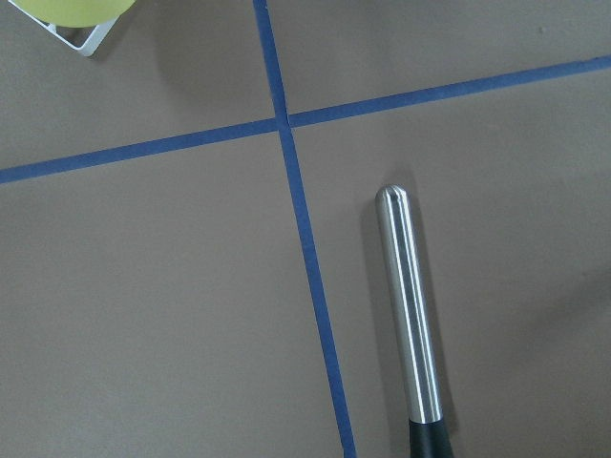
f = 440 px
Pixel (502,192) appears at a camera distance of 34 cm.
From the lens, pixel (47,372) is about 33 cm away.
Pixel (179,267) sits 33 cm from the camera.
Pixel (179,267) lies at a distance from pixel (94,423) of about 13 cm.
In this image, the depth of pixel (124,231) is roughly 33 cm.
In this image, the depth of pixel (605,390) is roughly 35 cm.
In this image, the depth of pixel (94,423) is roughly 33 cm.
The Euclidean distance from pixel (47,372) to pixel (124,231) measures 12 cm.
